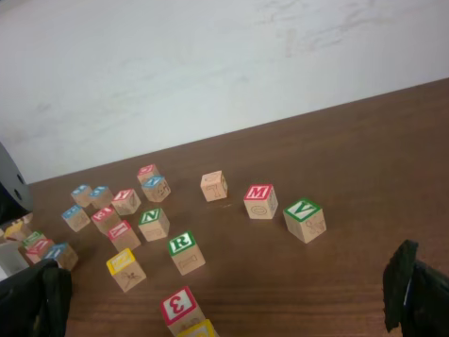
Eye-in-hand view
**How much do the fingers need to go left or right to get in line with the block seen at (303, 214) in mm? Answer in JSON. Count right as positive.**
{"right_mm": 93}

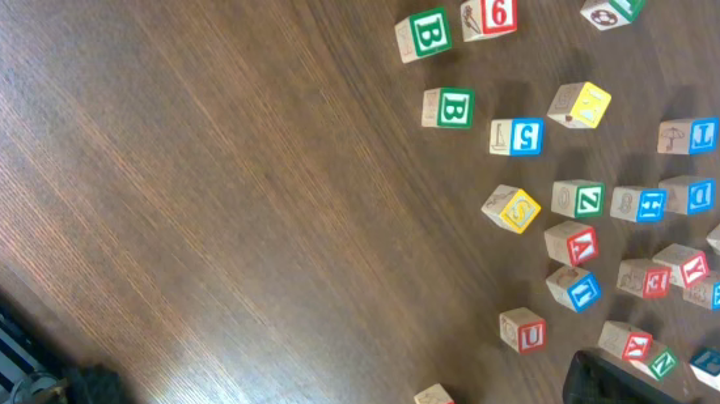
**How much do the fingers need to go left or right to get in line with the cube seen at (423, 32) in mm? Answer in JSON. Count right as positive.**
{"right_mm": 71}

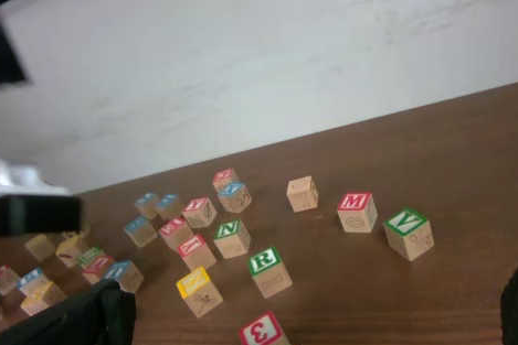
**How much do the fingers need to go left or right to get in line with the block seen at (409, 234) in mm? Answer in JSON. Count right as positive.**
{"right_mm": 93}

